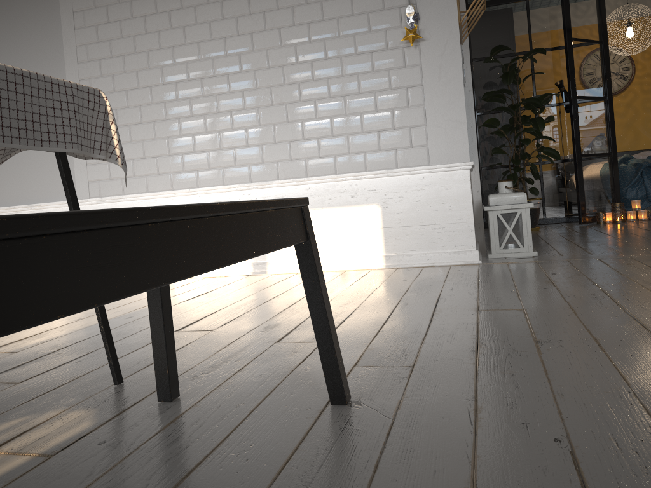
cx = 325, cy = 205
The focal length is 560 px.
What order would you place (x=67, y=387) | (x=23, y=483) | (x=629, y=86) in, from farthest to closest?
(x=629, y=86) > (x=67, y=387) > (x=23, y=483)

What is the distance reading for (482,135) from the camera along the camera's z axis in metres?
5.95

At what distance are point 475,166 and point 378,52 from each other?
3.47 feet

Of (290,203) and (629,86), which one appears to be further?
(629,86)

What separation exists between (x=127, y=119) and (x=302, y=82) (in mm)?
1280

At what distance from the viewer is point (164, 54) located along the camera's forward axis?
378 centimetres

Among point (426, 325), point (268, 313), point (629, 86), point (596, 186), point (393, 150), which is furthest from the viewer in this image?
point (629, 86)

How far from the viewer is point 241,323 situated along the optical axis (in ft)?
7.13

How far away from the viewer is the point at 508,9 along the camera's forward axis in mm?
5844

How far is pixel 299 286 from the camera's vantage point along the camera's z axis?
299 centimetres

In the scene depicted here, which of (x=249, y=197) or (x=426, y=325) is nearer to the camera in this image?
(x=426, y=325)

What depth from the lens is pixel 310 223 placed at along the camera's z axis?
118 centimetres

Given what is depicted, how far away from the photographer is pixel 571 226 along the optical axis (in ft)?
17.5

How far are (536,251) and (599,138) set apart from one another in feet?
8.06

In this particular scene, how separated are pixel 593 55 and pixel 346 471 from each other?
5.58 meters

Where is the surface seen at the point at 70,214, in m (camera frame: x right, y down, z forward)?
(-0.23, 0.01, 0.50)

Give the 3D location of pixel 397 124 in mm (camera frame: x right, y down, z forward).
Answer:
(433, -485, 3379)

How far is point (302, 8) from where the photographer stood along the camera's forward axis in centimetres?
351

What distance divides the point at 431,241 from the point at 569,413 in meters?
2.31

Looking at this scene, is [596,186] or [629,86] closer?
[596,186]

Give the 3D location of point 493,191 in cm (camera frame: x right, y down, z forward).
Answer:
(178, -15, 594)

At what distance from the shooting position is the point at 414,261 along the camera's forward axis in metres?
3.39

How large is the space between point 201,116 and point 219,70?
33cm
